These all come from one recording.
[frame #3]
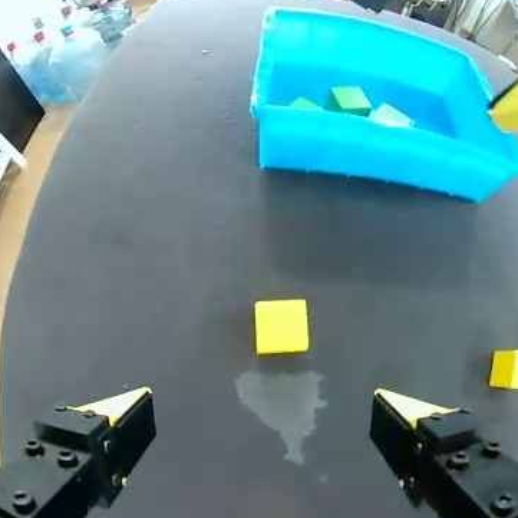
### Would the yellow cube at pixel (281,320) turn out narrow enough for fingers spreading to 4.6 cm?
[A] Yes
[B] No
[A] Yes

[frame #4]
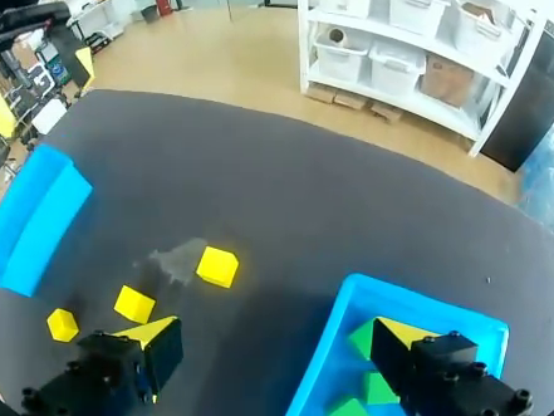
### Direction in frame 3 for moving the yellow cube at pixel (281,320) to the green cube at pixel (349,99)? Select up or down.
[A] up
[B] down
[A] up

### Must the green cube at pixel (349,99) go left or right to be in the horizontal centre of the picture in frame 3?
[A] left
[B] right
[A] left

